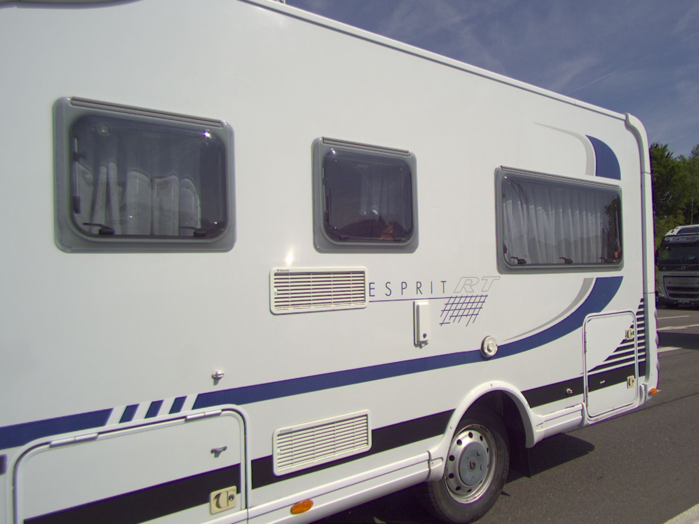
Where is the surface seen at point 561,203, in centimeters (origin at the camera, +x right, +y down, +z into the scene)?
(151, -40, 298)

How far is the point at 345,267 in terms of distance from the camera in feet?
6.50

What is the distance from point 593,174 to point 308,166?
7.26ft

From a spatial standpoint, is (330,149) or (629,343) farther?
(629,343)

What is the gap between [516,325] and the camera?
2.52 metres

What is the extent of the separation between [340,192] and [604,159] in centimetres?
209

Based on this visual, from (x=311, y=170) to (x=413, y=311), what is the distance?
2.72 ft

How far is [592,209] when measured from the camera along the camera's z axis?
3.19 m

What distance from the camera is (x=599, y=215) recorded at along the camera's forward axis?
322cm

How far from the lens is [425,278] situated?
2197 millimetres

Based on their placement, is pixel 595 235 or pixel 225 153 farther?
pixel 595 235

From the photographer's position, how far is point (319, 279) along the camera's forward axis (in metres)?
1.96

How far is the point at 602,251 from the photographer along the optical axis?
126 inches

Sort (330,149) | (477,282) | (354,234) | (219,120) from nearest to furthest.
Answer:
(219,120), (330,149), (477,282), (354,234)

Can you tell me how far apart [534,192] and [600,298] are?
2.98ft

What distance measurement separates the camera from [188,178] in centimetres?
178

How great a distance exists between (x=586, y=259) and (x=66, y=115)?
3260mm

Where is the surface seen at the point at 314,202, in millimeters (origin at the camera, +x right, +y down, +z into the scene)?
(-152, -255, 1942)

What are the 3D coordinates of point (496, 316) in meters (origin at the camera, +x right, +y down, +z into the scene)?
(0.86, 0.30, 2.46)

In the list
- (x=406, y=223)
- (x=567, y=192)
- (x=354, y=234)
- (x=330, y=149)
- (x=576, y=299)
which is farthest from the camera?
(x=354, y=234)

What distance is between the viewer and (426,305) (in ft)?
7.22

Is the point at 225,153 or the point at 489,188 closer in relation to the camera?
the point at 225,153

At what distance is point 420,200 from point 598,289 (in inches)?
66.6
